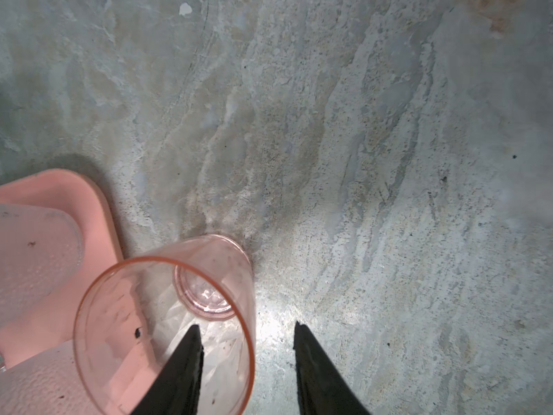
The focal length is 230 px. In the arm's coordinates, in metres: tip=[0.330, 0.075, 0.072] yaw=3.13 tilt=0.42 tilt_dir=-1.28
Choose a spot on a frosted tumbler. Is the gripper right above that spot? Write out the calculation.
Frosted tumbler: at (187, 284)
Spot straight below the gripper: (244, 338)
Offset right in the image ≈ -0.050 m
Offset up in the image ≈ -0.008 m (as if seen from straight overhead; perspective puts the point's pixel above the landing spot)
Image right, in the arm's axes = (cos(yaw), sin(yaw)) = (cos(3.13), sin(3.13)) = (-1.000, 0.012)
Image up, in the arm's axes = (-sin(yaw), cos(yaw)) = (-0.012, -1.000)
Move = offset right × image right + offset up × image up = -0.050 × (-1.000, 0.012) + (-0.008) × (-0.012, -1.000) = (0.050, 0.007) m
New position = tip + move = (0.330, 0.075) + (0.050, 0.007) = (0.380, 0.082) m
Distance to move = √(0.050² + 0.007²) = 0.050 m
Lined up (within 0.02 m)? 0.050 ≥ 0.02, so no
